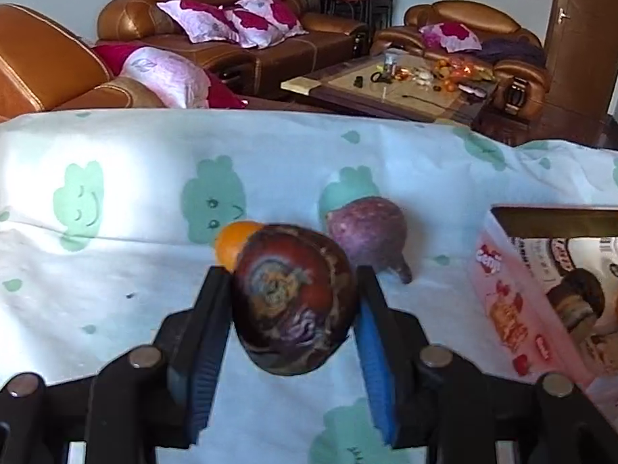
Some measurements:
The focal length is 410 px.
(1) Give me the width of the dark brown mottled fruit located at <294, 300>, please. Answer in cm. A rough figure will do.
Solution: 3
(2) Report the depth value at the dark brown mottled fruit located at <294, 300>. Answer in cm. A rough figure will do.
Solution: 10
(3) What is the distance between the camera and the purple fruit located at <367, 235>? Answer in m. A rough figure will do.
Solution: 0.23
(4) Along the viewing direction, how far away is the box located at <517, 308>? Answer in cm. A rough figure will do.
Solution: 20
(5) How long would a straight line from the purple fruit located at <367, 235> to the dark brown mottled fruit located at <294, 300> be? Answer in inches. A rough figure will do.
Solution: 6
